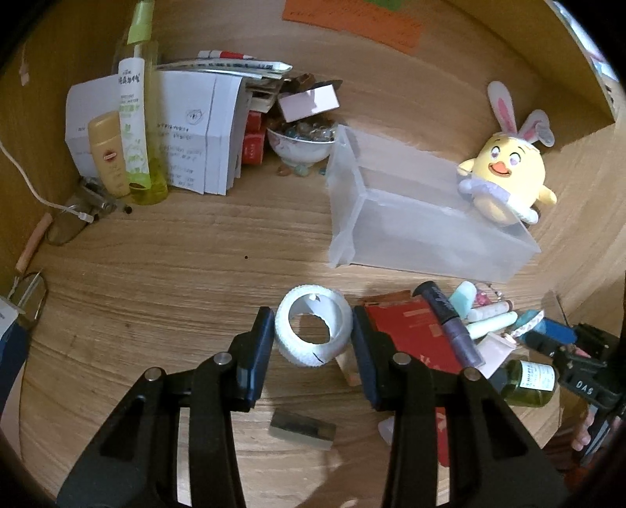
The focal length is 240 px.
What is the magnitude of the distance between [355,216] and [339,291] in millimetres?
64

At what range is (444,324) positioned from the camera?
15.4 cm

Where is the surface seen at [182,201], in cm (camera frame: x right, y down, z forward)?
(-14.0, -5.5, 22.9)

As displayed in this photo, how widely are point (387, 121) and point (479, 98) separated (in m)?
0.21

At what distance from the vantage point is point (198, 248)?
0.630 ft

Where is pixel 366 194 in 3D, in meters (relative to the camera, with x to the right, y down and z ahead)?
(0.037, -0.039, 0.157)

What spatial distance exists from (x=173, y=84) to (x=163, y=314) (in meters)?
0.20

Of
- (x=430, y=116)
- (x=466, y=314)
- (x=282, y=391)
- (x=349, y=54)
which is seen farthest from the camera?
(x=430, y=116)

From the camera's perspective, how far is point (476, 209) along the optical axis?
1.075ft

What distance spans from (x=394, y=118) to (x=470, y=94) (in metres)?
0.17

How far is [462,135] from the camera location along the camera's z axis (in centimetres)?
36.5

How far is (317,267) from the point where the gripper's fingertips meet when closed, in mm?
79

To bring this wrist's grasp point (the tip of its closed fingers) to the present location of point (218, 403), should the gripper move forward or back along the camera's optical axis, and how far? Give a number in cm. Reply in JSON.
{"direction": "back", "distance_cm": 7.7}

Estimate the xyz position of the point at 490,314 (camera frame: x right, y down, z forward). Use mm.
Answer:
(183, 64, 190)

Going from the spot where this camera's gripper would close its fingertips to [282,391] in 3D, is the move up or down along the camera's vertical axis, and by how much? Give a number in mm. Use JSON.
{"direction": "down", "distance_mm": 52}

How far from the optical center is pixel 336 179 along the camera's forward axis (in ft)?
0.81

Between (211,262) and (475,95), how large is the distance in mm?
504

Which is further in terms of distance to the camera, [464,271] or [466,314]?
[464,271]

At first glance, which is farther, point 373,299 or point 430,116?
point 430,116

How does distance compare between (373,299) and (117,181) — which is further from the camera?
(117,181)

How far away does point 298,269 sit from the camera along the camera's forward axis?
0.20 m

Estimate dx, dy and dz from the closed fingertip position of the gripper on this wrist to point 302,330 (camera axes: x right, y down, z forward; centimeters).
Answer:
(-0.7, 2.1, 3.3)

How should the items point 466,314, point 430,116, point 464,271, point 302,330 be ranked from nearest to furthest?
point 302,330, point 466,314, point 464,271, point 430,116

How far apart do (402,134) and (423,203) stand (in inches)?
11.03

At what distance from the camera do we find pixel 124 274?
6.10 inches

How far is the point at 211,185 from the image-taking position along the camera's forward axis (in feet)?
0.77

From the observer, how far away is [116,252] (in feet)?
0.54
